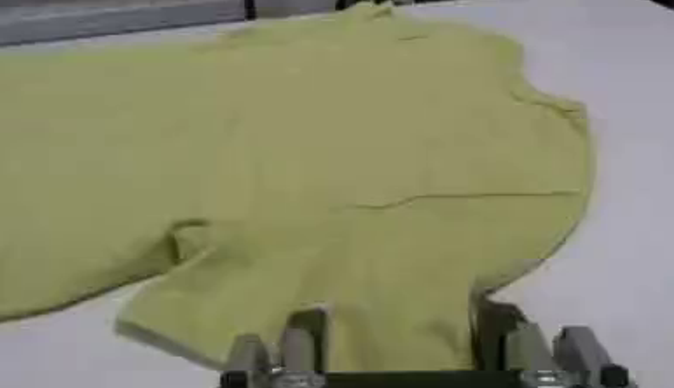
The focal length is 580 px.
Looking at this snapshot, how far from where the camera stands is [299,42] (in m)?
0.50

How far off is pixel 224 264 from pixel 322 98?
0.592 ft

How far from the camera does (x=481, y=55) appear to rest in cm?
44.4

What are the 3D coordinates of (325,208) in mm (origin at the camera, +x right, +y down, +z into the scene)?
(-5, 7, 279)

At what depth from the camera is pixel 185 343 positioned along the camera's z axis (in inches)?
8.24

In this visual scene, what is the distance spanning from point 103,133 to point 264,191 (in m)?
0.13

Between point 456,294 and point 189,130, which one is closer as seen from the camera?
point 456,294

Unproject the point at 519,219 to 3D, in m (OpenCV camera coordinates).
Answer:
(0.084, 0.012, 0.260)

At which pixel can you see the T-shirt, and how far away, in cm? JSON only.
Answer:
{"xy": [261, 165], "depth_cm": 32.3}

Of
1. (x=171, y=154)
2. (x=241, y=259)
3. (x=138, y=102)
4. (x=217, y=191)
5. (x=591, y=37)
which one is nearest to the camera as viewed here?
(x=241, y=259)

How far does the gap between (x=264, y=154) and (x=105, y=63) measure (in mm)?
221

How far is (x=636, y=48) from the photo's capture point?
452 mm

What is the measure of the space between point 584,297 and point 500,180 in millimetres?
88

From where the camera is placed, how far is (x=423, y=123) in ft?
1.16

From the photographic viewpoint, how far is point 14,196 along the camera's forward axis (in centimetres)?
30.9

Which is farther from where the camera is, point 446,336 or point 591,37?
point 591,37

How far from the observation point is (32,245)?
0.27m

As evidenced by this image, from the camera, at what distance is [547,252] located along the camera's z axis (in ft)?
0.78
